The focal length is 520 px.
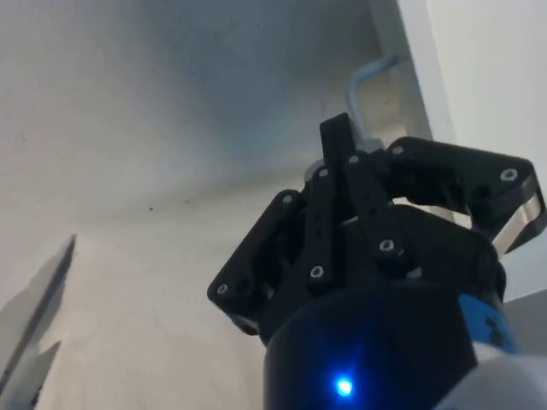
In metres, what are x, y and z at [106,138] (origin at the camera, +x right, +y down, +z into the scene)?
(-0.141, -0.063, 0.436)

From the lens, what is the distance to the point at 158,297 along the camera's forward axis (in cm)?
53.8

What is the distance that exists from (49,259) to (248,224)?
0.628ft

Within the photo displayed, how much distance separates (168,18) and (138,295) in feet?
0.878

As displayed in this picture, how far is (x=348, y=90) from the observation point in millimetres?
506

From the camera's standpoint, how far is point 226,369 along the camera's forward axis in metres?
0.634

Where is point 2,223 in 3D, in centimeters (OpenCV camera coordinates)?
(-22.5, 0.8, 43.4)

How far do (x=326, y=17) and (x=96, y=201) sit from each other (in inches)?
10.30

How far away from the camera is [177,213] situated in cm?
50.0

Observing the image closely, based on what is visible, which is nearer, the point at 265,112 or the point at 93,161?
the point at 93,161

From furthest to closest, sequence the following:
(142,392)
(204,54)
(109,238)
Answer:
(142,392), (109,238), (204,54)

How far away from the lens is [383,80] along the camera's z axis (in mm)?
531

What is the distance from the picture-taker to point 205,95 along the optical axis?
0.455 metres

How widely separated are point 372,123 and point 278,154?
0.111m

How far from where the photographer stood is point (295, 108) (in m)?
0.500

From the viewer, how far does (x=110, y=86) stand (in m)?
0.418

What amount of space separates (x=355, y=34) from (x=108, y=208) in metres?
0.278

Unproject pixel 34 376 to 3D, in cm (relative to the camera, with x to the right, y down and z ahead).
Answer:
(-23.8, 16.1, 51.9)

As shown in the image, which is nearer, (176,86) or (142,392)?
(176,86)

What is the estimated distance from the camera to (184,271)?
21.09 inches

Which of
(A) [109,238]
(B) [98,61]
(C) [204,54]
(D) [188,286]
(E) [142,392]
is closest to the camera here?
(B) [98,61]

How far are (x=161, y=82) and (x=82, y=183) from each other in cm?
10.9
